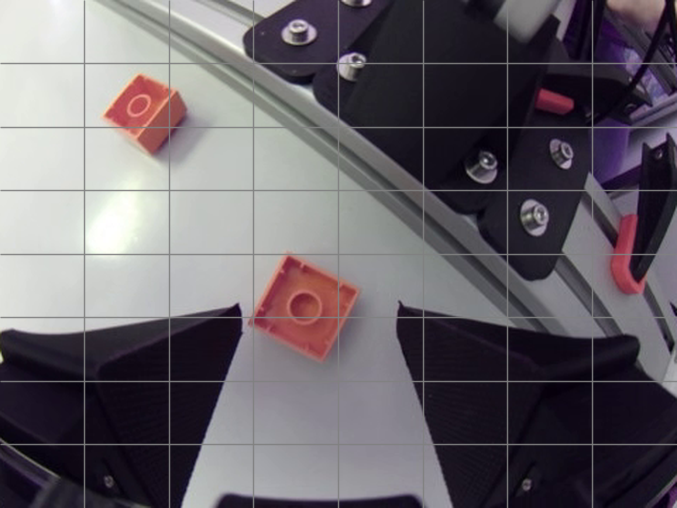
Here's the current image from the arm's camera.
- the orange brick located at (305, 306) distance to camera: 12cm
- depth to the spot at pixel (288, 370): 13cm
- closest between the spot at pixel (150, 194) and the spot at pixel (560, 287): The spot at pixel (560, 287)
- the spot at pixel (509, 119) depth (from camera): 9cm
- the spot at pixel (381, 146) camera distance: 11cm
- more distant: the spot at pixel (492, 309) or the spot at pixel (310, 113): The spot at pixel (492, 309)
